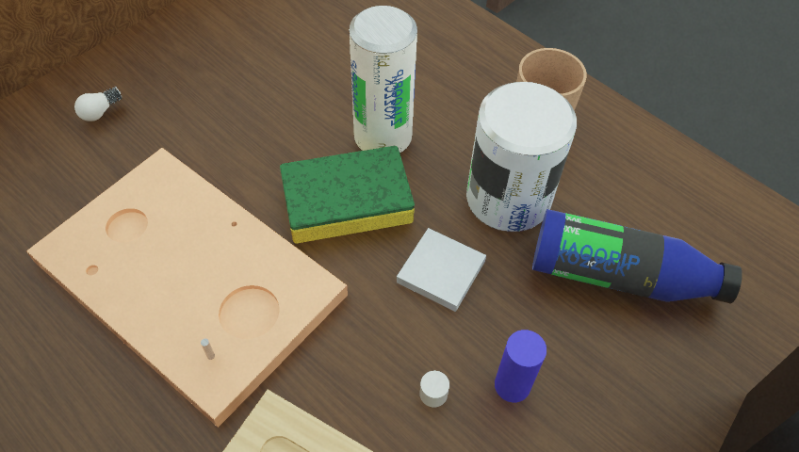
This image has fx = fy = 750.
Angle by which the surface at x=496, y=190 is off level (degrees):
90
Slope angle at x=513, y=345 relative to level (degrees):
0
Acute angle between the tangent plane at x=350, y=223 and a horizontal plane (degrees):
89
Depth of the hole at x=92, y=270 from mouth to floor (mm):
3
